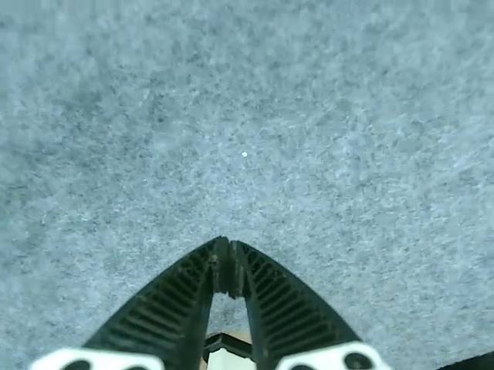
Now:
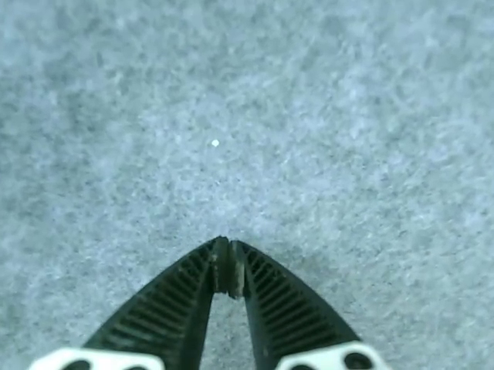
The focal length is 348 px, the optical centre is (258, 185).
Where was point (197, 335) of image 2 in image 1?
on the gripper
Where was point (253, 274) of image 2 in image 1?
on the gripper
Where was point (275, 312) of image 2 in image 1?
on the gripper
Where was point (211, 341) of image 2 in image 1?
hidden
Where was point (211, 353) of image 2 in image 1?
hidden
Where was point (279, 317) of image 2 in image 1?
on the gripper
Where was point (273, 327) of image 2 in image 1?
on the gripper
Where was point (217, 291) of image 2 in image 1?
on the gripper
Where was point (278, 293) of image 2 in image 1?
on the gripper
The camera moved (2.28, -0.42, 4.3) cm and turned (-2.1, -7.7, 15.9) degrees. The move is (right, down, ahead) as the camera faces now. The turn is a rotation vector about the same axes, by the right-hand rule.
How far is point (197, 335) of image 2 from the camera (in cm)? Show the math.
In image 1: it moves with the camera, so can't triangulate
Depth by eye ≈ 9.4 cm
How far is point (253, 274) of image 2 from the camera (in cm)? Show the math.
In image 1: it moves with the camera, so can't triangulate
Depth by eye ≈ 10.9 cm
